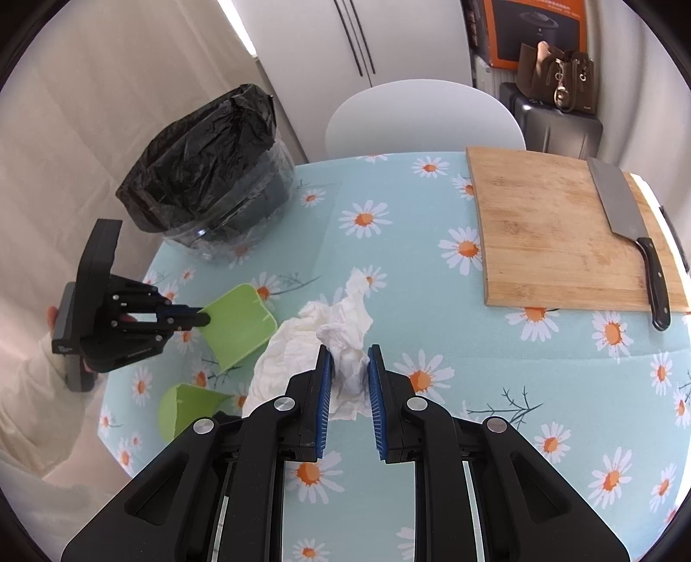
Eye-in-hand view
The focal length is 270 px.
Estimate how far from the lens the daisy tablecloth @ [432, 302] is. 249 millimetres.
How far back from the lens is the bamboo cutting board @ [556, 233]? 221 millimetres.
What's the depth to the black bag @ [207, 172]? 227 millimetres.
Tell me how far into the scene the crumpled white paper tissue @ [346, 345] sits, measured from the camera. 116 millimetres.
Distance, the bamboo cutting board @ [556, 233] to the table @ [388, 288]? 204 millimetres.
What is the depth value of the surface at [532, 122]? 574 millimetres.
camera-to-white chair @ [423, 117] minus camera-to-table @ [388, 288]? 143 millimetres.
